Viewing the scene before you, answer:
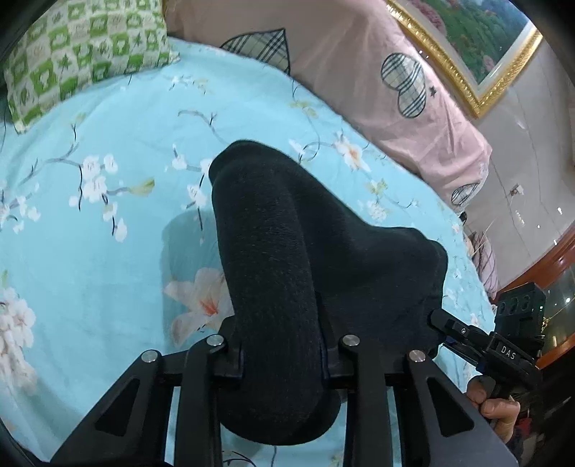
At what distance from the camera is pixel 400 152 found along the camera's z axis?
55.1 centimetres

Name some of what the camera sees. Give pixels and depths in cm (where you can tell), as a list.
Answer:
- wooden cabinet [539, 273]
- black pants [288, 252]: 9.5 cm
- pink quilt [359, 72]: 38.7 cm
- gold-framed painting [467, 54]
- turquoise flowered bedsheet [90, 234]
- green checked pillow [79, 54]

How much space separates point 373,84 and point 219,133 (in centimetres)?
42.6

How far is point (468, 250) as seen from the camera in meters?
0.632

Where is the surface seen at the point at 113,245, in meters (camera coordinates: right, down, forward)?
(-0.122, 0.003, 0.125)

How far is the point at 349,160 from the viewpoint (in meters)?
0.421

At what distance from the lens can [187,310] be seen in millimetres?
134

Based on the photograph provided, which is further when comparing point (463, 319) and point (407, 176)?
point (407, 176)

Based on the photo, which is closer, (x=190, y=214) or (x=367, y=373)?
(x=367, y=373)

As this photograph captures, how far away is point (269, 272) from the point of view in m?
0.089

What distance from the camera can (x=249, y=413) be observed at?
63 millimetres

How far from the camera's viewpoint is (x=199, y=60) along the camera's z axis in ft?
1.013

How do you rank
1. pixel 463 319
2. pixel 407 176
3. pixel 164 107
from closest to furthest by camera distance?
1. pixel 164 107
2. pixel 463 319
3. pixel 407 176

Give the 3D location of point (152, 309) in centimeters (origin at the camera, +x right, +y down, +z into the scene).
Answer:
(-8.4, 4.4, 12.1)

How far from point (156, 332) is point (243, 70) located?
46.1cm

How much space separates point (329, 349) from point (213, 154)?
0.227 metres

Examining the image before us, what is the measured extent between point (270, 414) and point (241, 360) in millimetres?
24

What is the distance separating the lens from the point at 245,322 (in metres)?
0.082
